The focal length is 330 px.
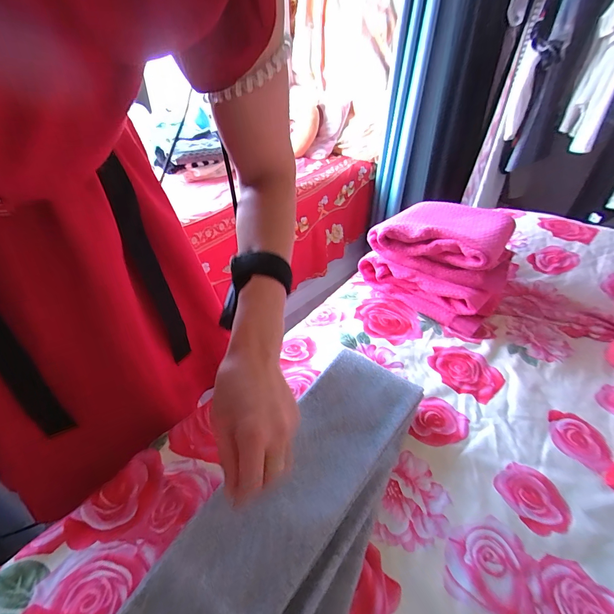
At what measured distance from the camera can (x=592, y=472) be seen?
15.82 inches

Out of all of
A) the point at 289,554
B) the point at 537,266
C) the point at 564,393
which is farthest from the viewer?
the point at 537,266

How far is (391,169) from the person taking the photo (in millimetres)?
1384

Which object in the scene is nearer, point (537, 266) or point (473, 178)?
point (537, 266)

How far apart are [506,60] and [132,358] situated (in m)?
1.493

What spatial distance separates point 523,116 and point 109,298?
4.759 ft

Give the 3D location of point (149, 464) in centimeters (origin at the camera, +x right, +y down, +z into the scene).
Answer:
(-19.5, 19.6, 40.2)

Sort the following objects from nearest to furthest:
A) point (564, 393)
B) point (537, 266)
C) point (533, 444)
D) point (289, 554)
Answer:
point (289, 554) < point (533, 444) < point (564, 393) < point (537, 266)

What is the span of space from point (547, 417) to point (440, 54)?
1345 mm

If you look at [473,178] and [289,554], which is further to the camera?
[473,178]

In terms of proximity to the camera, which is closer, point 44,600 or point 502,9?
point 44,600

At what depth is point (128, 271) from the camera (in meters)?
0.410

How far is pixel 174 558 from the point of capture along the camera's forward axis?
0.265m

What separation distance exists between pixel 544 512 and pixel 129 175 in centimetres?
61.1

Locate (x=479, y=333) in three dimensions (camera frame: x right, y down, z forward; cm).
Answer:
(32.0, 5.0, 61.4)

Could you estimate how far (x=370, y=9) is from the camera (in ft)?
4.219

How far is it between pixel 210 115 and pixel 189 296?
1.249 meters

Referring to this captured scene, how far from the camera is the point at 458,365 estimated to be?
53.3 cm

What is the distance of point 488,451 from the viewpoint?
42.0cm

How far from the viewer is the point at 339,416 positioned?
1.289 ft

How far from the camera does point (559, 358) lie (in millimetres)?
568

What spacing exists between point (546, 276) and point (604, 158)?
101.2 cm

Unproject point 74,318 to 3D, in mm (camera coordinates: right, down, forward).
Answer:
(-262, 14, 371)
